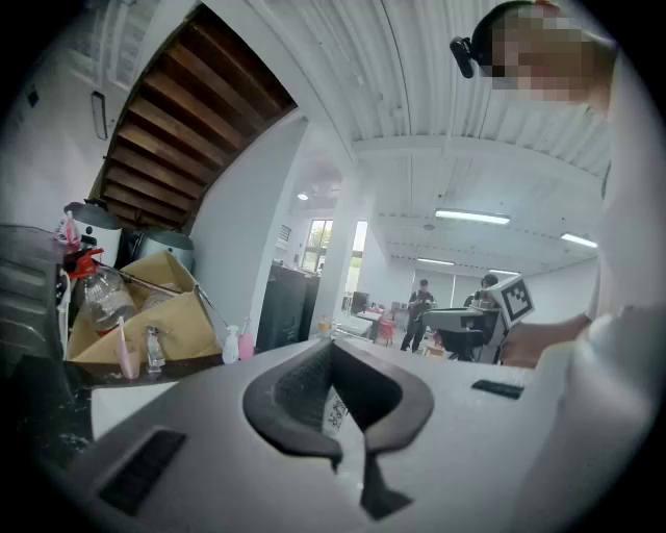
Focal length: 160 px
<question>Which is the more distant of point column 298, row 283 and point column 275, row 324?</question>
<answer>point column 298, row 283</answer>
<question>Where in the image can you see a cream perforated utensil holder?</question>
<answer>Not in this picture.</answer>
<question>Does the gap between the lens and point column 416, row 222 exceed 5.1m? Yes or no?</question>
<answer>No.</answer>
